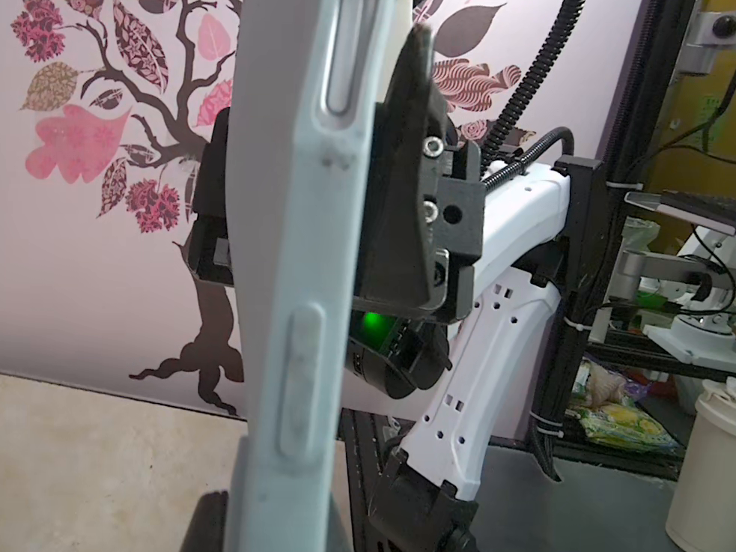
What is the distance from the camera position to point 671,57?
2.307 feet

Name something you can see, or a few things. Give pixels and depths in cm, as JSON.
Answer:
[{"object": "pale grey-blue phone case", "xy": [304, 198], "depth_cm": 5.6}]

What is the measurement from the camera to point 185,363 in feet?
2.591

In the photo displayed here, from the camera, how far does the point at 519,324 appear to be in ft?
1.569

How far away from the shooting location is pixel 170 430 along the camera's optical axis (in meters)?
0.682

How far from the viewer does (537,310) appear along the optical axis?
47.9cm

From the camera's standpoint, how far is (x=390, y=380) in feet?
0.979

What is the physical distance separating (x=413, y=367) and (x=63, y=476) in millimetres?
502

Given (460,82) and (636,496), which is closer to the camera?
(460,82)

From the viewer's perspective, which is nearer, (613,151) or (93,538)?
(93,538)

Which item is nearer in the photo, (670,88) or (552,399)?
(670,88)

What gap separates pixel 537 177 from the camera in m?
0.424

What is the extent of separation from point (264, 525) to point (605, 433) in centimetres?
96.4

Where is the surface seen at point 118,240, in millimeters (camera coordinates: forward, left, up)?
(720, 389, 51)

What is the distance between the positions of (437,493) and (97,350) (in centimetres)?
58.3

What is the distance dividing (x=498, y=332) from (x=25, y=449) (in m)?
0.571

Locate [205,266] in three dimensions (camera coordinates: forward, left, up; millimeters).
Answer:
(178, 60, 4)

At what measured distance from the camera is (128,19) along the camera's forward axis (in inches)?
24.91
